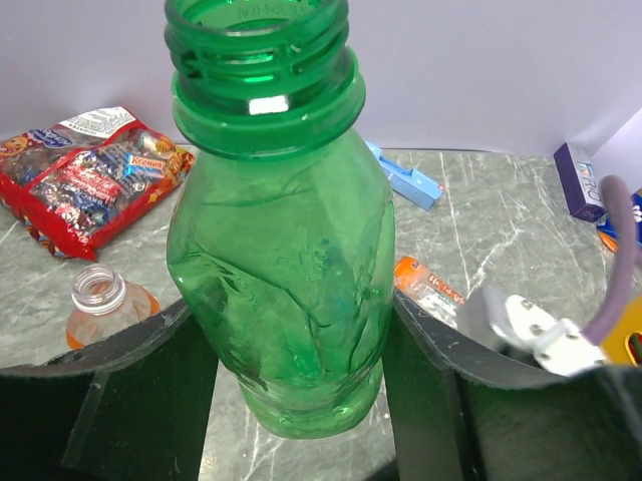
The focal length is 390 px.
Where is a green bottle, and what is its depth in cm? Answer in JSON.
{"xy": [282, 235], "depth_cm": 7.8}
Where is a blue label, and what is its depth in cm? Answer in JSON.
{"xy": [52, 139], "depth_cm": 49.0}
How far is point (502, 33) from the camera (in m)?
0.593
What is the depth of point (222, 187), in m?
0.078
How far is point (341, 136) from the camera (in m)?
0.081
